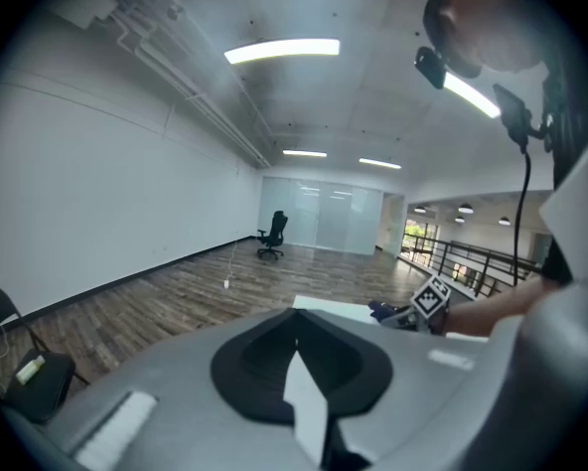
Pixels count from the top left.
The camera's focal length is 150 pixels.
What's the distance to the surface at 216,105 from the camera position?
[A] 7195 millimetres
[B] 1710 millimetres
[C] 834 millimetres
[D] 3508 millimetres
B
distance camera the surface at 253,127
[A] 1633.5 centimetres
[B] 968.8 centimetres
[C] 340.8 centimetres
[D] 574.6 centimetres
C
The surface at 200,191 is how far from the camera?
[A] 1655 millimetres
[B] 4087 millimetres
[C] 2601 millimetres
C
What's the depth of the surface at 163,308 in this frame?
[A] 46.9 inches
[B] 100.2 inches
A
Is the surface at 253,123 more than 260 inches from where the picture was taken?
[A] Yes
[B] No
B
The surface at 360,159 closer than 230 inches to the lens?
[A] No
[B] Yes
B
